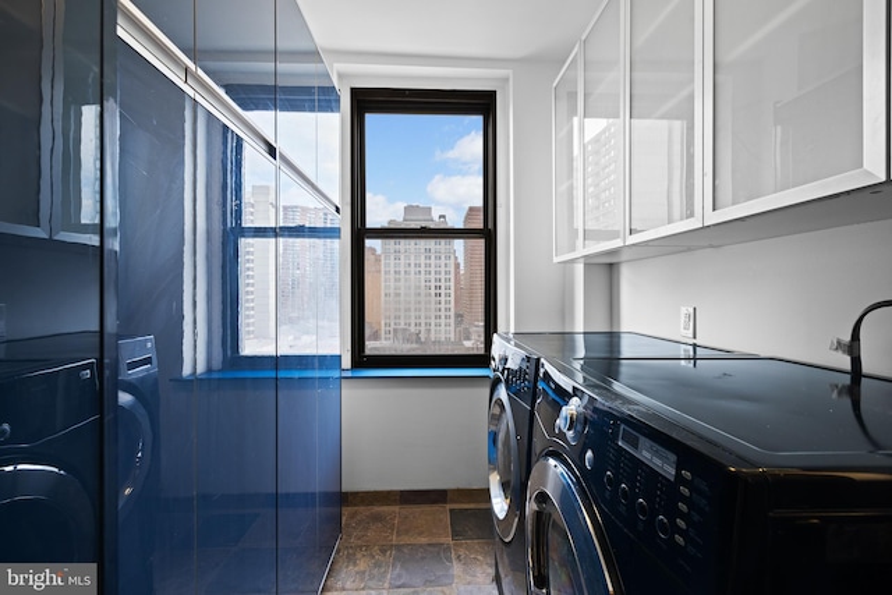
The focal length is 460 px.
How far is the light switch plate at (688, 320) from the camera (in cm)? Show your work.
Opposite edges: (688, 306), (688, 338)
True span ≈ 12.0 cm
Apparent span = 338 - 306 = 32 px
Distance = focal length · true span / apparent span = 460 · 12.0 / 32 = 172.5 cm
